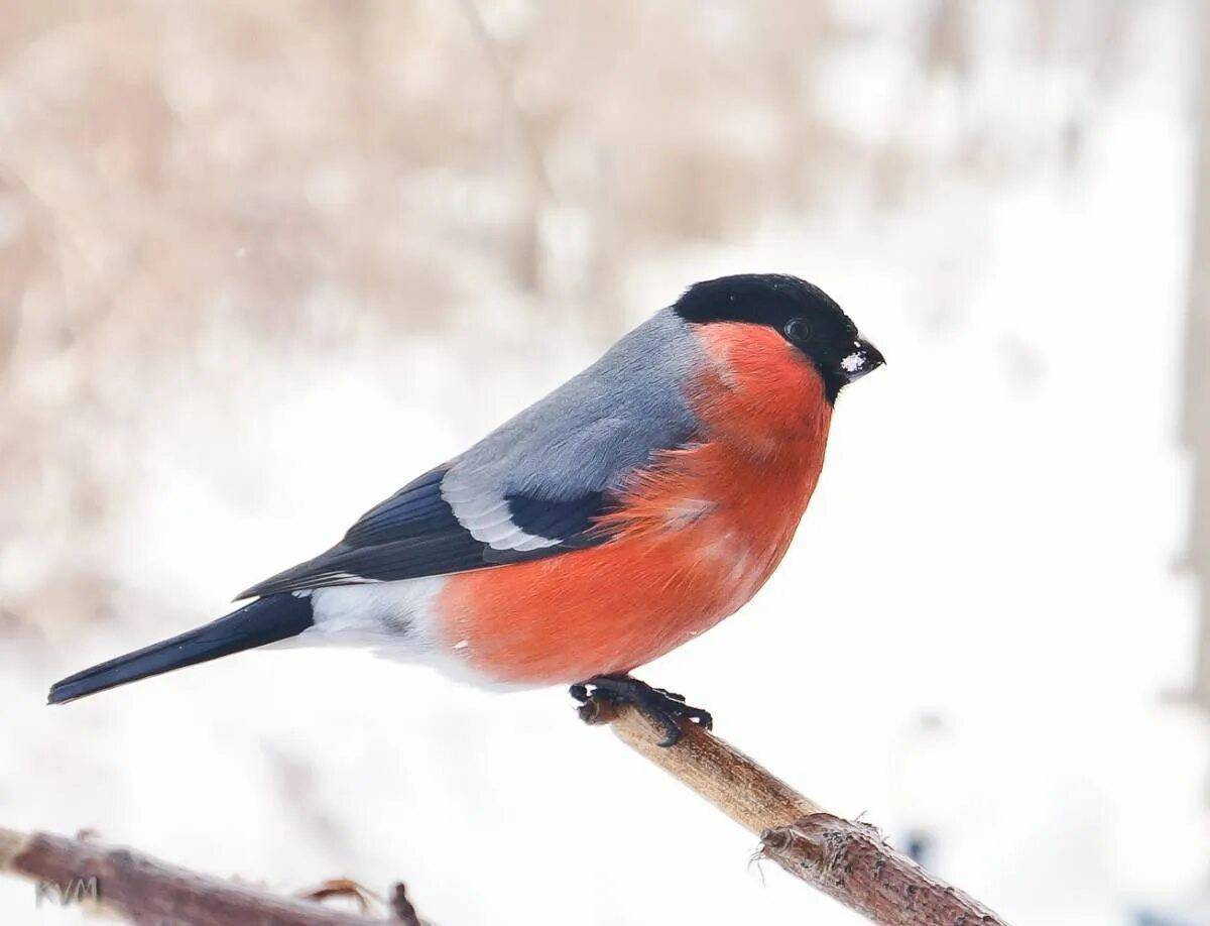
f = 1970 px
Q: In this picture, how far from the camera is the point at (539, 600)?
[1] 0.333 m
[2] 0.179 m
A: [1] 0.333 m
Q: What's the depth to the bird @ (581, 515)?
[1] 0.335 m
[2] 0.181 m
A: [1] 0.335 m
Q: please estimate depth for the point at (711, 546)
[1] 0.871 m
[2] 0.202 m
[3] 0.535 m
[4] 0.328 m
A: [4] 0.328 m
